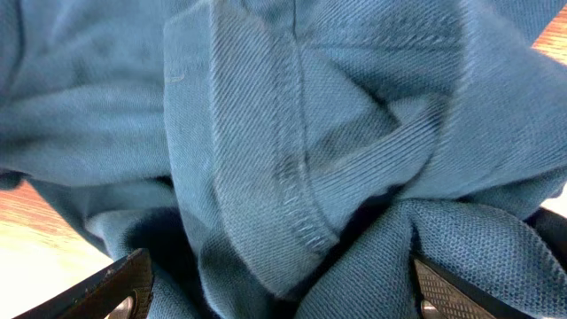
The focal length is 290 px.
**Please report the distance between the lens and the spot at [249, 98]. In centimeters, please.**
8.1 centimeters

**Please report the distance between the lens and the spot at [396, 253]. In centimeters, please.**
8.7 centimeters

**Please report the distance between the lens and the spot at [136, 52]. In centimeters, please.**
18.2 centimeters

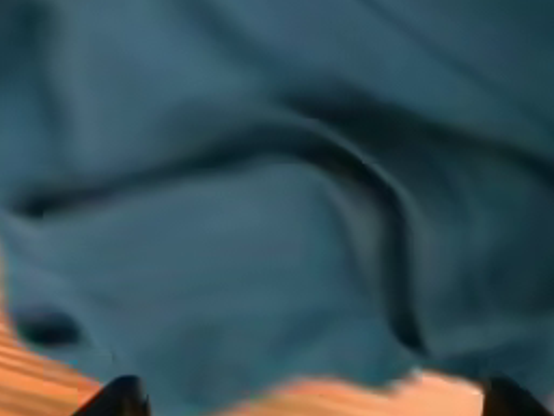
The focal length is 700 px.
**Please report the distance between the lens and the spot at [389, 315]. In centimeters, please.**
24.1 centimeters

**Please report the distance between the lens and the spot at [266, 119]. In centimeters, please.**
20.2 centimeters

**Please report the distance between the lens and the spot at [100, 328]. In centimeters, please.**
24.3 centimeters

